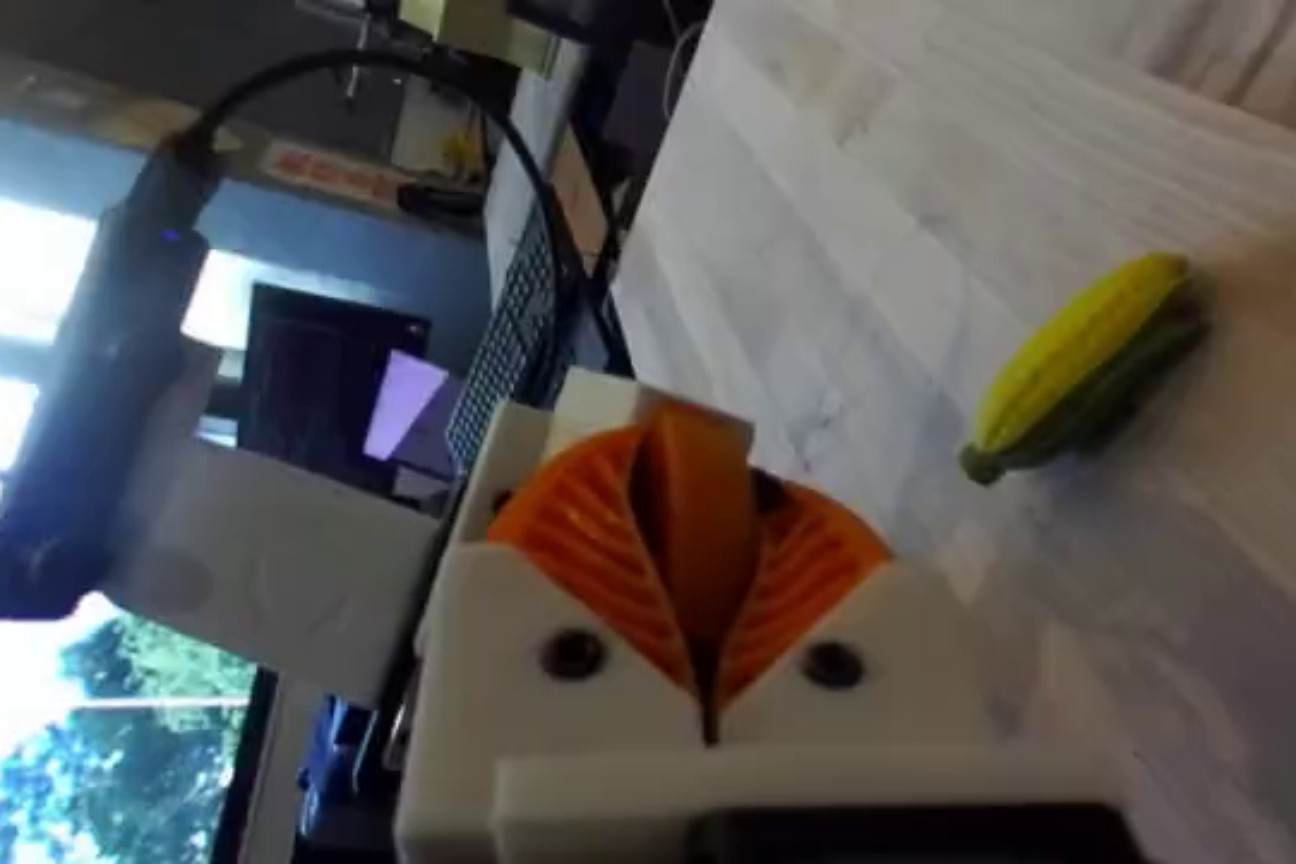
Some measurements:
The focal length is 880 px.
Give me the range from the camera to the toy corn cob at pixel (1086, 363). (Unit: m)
0.264 m
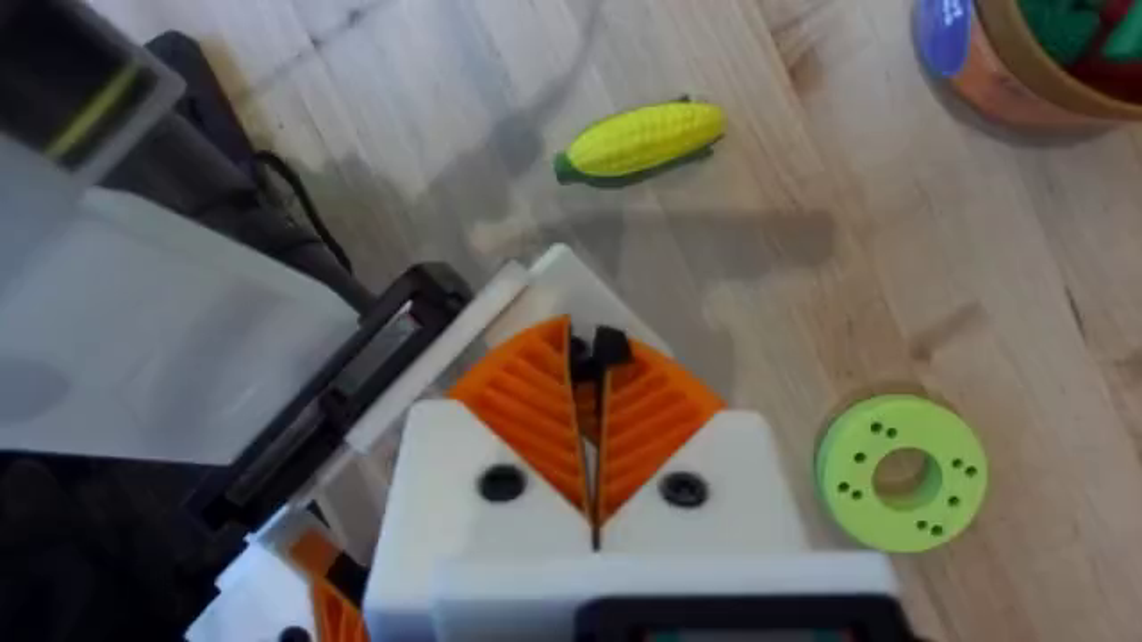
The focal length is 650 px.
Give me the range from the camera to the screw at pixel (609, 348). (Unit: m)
0.180 m
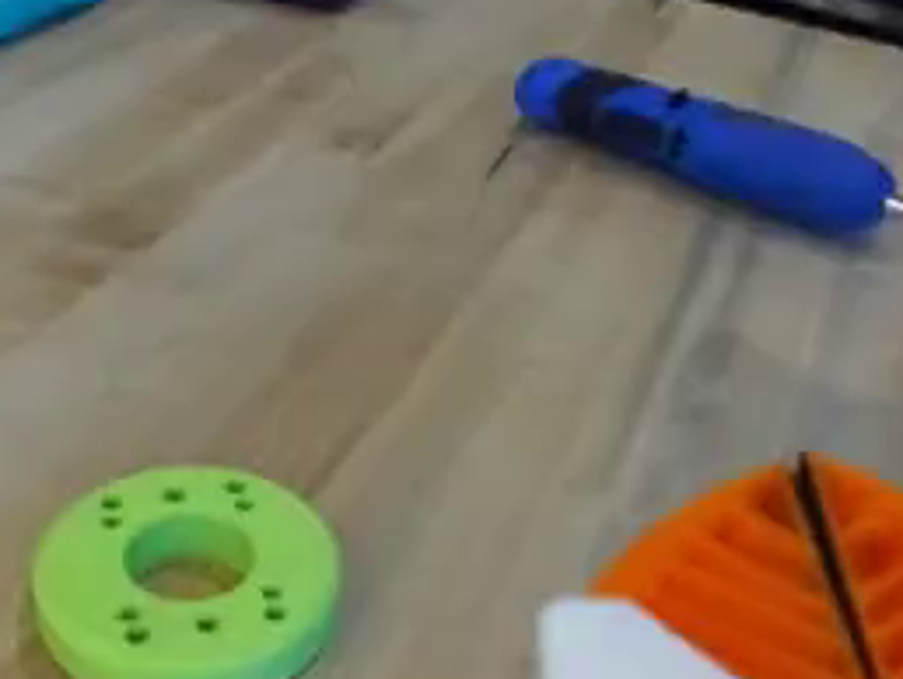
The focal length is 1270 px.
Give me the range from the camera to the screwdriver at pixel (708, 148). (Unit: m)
0.634 m
